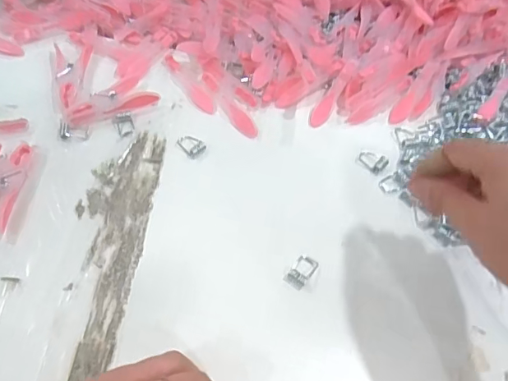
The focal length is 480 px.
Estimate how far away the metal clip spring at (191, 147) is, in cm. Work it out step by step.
Opposite edges: (181, 137), (199, 156)
Physical size ≈ 2.2 cm
Size in pixels = √((199 − 181)² + (156 − 137)²) = 26 px
Distance = focal length × physical size / size in pixels = 480 × 2.2 / 26 = 40.6 cm
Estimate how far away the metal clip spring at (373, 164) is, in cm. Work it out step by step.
Opposite edges: (359, 153), (385, 168)
Physical size ≈ 2.5 cm
Size in pixels = √((385 − 359)² + (168 − 153)²) = 30 px
Distance = focal length × physical size / size in pixels = 480 × 2.5 / 30 = 40.0 cm
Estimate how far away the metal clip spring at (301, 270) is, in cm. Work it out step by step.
Opposite edges: (312, 258), (291, 285)
Physical size ≈ 2.4 cm
Size in pixels = √((312 − 291)² + (285 − 258)²) = 34 px
Distance = focal length × physical size / size in pixels = 480 × 2.4 / 34 = 33.9 cm
